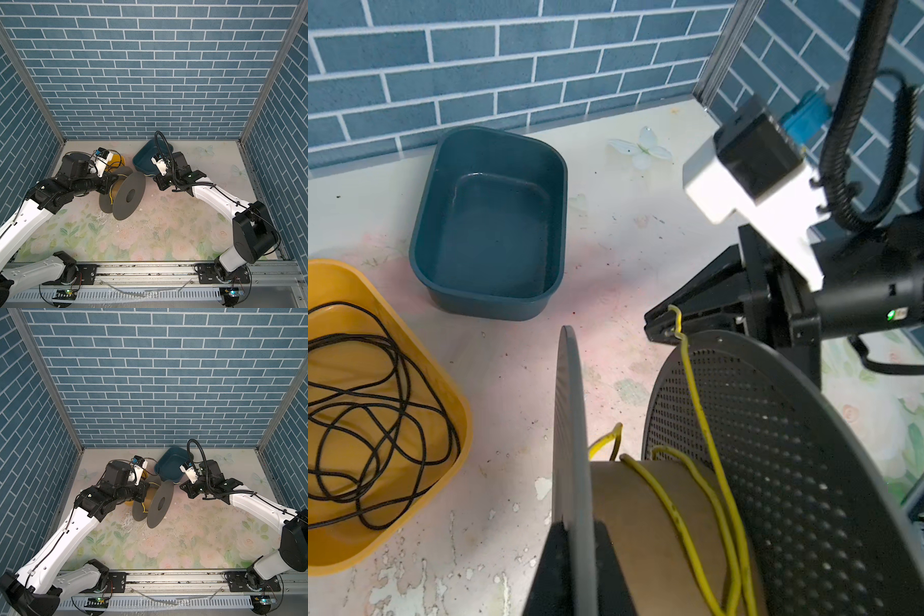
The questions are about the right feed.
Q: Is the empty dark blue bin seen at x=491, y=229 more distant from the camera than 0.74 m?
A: No
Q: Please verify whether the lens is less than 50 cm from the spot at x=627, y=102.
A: No
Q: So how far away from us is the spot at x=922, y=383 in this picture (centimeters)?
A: 59.2 cm
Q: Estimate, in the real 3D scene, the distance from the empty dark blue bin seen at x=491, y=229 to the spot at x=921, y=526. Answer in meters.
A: 0.642 m
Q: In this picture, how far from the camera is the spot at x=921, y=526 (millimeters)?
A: 448 mm
